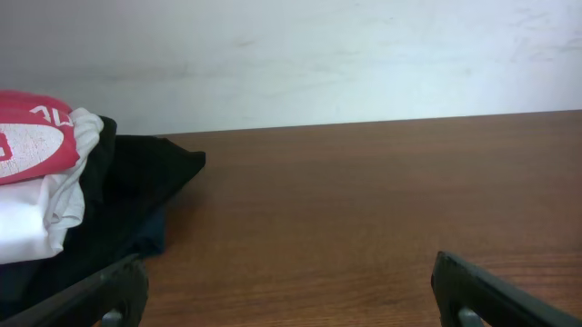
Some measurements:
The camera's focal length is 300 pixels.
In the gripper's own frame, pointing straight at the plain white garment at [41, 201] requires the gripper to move down.
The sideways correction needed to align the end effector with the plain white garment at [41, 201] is 20 centimeters left.
